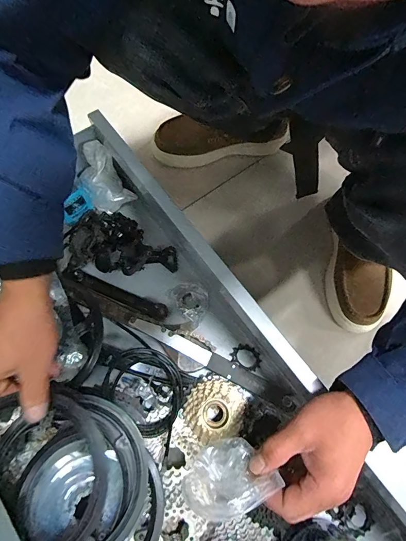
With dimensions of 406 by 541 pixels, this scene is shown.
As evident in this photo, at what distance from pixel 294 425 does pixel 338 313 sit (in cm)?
31.6

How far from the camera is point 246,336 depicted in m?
0.549

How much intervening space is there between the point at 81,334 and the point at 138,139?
17.28 inches

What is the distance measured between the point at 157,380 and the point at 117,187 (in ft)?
1.103

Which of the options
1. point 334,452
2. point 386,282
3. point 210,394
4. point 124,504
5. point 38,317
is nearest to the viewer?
point 334,452

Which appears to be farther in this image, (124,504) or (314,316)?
(314,316)

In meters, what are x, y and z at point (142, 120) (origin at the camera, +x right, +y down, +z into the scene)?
(-0.130, -0.325, 0.719)

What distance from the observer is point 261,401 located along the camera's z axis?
0.508m

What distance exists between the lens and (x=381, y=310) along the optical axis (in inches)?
22.01

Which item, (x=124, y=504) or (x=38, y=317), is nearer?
(x=38, y=317)

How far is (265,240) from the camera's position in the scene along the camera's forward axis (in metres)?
0.650

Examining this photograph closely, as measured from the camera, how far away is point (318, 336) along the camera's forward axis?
0.586m

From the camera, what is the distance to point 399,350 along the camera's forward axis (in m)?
0.337

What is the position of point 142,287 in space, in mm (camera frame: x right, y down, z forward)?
(-102, 29, 560)

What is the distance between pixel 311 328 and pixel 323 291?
0.234 ft

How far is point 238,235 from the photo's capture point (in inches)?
25.52

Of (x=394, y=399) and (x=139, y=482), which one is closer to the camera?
(x=394, y=399)

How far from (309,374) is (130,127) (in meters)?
0.607

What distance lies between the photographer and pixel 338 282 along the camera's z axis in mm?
576

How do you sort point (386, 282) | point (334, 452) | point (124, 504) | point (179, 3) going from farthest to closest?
point (386, 282)
point (124, 504)
point (334, 452)
point (179, 3)

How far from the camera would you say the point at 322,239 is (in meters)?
0.639

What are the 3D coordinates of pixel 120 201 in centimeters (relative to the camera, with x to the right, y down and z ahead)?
(-14.9, -12.4, 59.8)

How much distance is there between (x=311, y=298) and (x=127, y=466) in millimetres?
401
